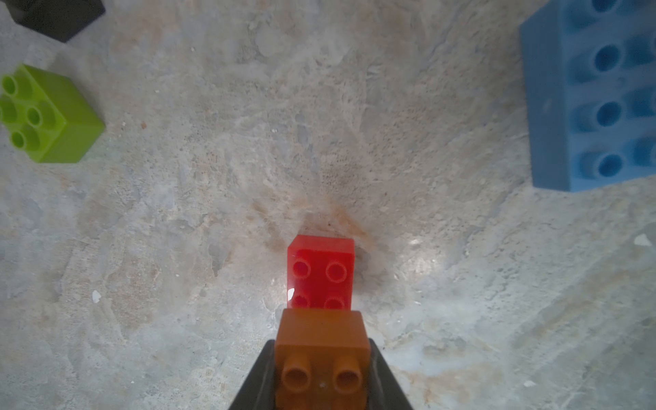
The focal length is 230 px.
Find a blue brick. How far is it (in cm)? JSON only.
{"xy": [588, 41], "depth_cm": 8.0}
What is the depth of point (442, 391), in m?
0.136
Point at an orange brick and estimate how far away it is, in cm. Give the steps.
Location: (322, 353)
Endpoints: (274, 359), (369, 359)
Span in the image = 369 - 274 = 95 px
Physical span ≈ 3.0 cm
Depth = focal length * physical span / span in the image = 230 * 3.0 / 95 = 7.3 cm
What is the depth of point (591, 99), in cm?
8.3
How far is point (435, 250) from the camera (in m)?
0.120
